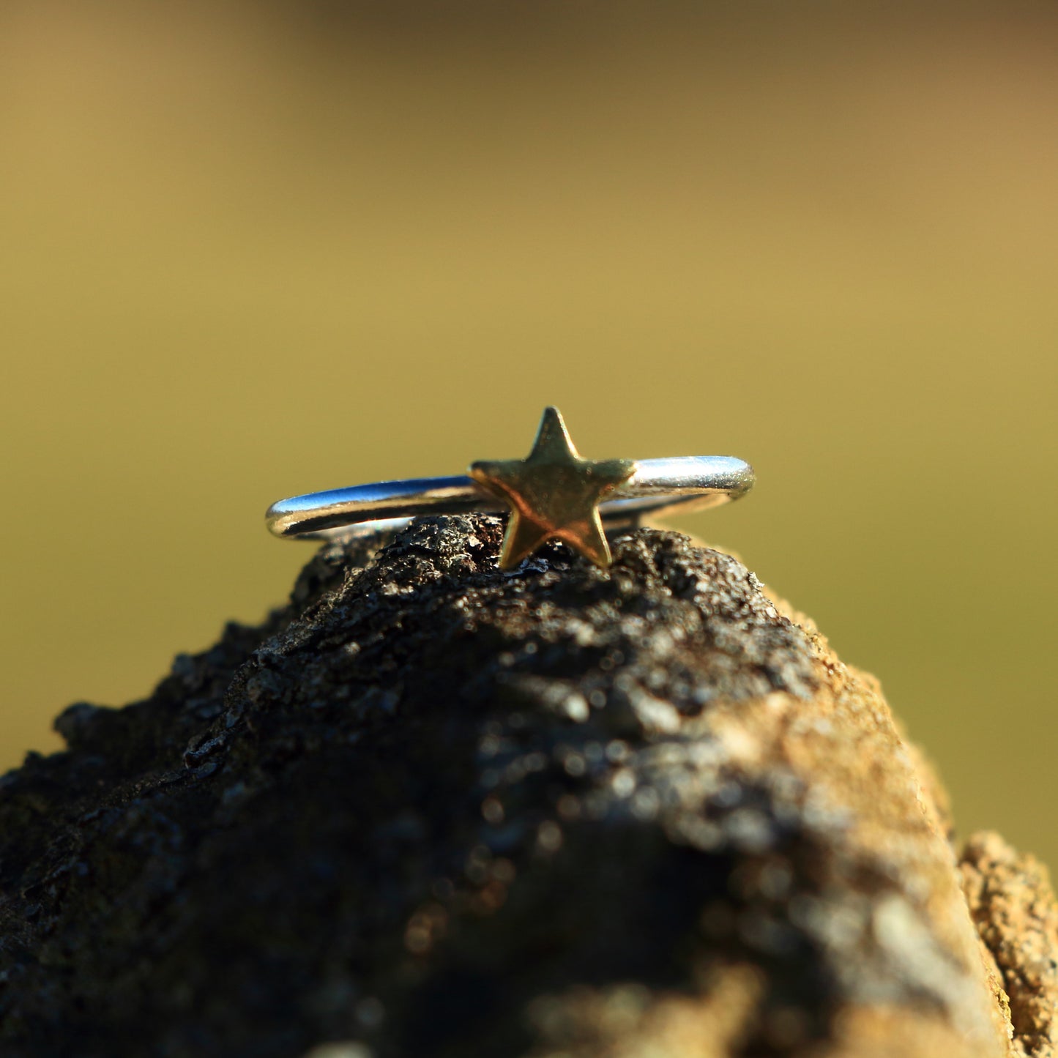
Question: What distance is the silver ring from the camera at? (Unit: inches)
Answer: 2.5 inches

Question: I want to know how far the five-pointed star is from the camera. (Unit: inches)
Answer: 2.4 inches

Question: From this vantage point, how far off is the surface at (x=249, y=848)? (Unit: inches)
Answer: 2.0 inches

